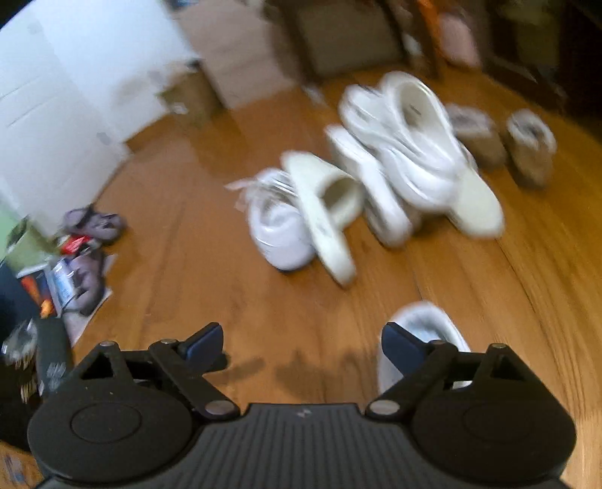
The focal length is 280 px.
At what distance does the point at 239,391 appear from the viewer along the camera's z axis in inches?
13.24

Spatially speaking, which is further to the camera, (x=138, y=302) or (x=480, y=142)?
(x=138, y=302)

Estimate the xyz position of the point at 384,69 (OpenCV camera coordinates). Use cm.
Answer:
(33.4, -76.7, 91.7)

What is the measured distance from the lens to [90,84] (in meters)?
1.081

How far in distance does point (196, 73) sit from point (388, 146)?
44.95 inches

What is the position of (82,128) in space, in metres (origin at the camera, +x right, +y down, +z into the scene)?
(-1.281, -0.767, 1.140)

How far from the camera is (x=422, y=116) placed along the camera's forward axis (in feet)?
1.132

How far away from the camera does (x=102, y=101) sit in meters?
1.193

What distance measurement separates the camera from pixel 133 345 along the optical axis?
45.8cm

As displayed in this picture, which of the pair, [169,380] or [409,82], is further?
[409,82]

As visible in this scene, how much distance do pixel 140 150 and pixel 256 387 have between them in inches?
66.60

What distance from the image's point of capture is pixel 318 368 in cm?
32.2

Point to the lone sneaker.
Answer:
(425, 339)

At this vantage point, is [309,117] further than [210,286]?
Yes

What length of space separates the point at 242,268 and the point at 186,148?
84.7 cm

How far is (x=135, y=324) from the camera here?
0.492 meters

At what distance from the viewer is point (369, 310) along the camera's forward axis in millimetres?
345

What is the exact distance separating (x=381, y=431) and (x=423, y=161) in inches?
11.36
